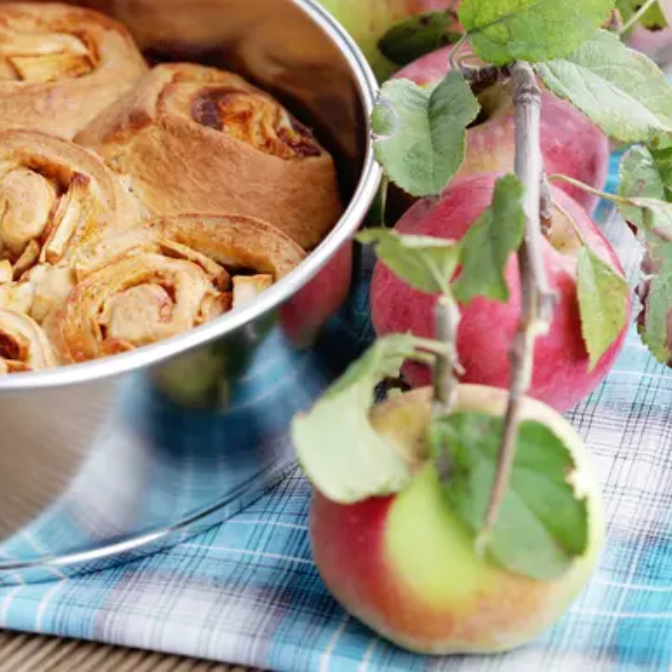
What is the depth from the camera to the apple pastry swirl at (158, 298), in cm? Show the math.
Opposite edges: (43, 327), (288, 238)
Real size parallel to the image plane ≈ 7.4 cm
Size in the image = √((288 - 43)² + (327 - 238)²) = 261 px
Focal length ≈ 2740 px
Depth = focal length · real size / size in the image = 2740 · 7.4 / 261 = 77.7 cm
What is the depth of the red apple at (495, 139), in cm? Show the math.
Opposite edges: (392, 76), (606, 177)
Real size parallel to the image plane ≈ 7.2 cm
Size in the image = √((606 - 392)² + (177 - 76)²) = 237 px
Depth = focal length · real size / size in the image = 2740 · 7.2 / 237 = 83.2 cm
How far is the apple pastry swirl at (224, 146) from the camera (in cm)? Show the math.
Opposite edges: (137, 84), (313, 247)
Real size parallel to the image plane ≈ 7.2 cm
Size in the image = √((313 - 137)² + (247 - 84)²) = 240 px
Depth = focal length · real size / size in the image = 2740 · 7.2 / 240 = 82.2 cm
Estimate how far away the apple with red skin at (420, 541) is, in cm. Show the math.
Opposite edges: (308, 520), (603, 520)
Real size parallel to the image plane ≈ 7.4 cm
Size in the image = 603 - 308 = 295 px
Depth = focal length · real size / size in the image = 2740 · 7.4 / 295 = 68.7 cm
